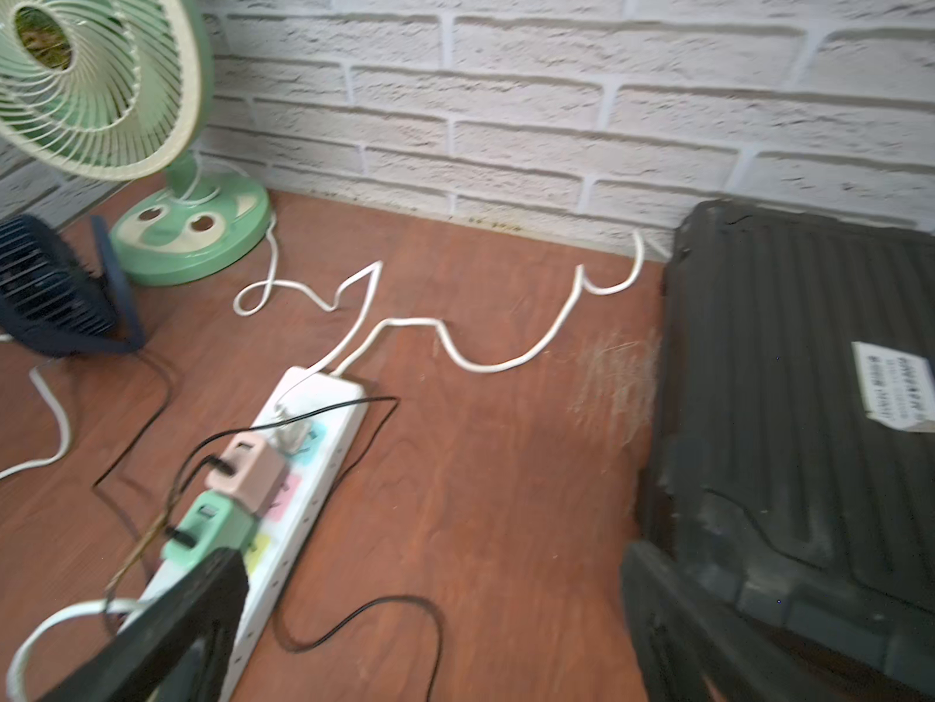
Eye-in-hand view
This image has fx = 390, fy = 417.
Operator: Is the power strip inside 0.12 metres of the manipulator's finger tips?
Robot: no
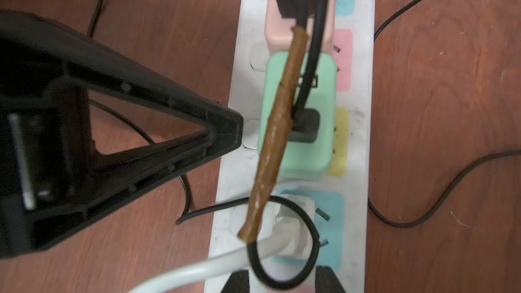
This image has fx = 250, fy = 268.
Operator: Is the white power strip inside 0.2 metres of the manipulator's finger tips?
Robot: yes
